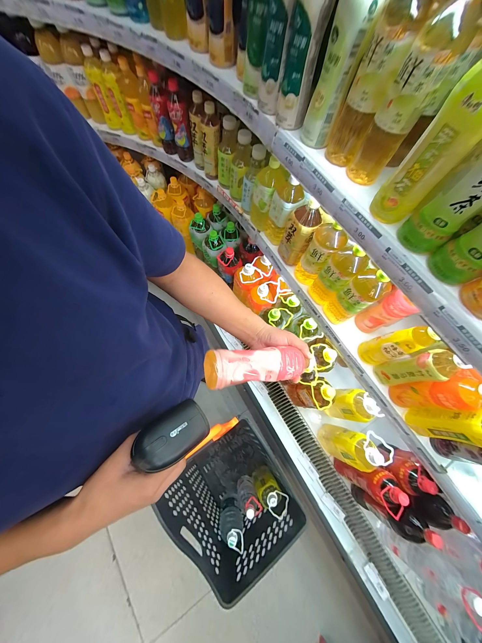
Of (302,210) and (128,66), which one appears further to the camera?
(128,66)

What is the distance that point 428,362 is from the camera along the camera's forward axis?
43.2cm

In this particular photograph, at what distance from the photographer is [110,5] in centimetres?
62.1

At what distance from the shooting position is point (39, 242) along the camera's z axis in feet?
0.489

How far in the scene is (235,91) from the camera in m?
0.525

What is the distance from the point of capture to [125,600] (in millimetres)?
1080

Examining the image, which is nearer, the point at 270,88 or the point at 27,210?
the point at 27,210

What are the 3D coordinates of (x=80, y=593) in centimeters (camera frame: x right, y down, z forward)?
(-85.4, 145.3, 108.2)

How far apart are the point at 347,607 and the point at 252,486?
0.930m

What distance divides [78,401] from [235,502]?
1.192 m

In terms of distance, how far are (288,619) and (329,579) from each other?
0.300m

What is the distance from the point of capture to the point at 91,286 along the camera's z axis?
0.617 feet

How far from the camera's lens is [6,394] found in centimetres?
15.1

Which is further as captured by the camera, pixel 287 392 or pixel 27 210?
pixel 287 392

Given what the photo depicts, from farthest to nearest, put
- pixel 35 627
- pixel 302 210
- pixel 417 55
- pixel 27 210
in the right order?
pixel 35 627, pixel 302 210, pixel 417 55, pixel 27 210

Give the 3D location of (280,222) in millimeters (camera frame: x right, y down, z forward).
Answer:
(124, -309, 637)

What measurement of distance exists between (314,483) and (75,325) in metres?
1.053

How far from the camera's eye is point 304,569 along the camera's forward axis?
4.106 feet

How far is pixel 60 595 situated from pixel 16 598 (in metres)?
0.213

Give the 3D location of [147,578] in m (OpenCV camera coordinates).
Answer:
(-0.516, 1.414, 1.119)

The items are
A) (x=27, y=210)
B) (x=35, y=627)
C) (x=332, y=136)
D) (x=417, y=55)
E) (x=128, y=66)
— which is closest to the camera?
(x=27, y=210)

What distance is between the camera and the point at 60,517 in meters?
0.234

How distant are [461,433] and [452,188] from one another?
473 millimetres
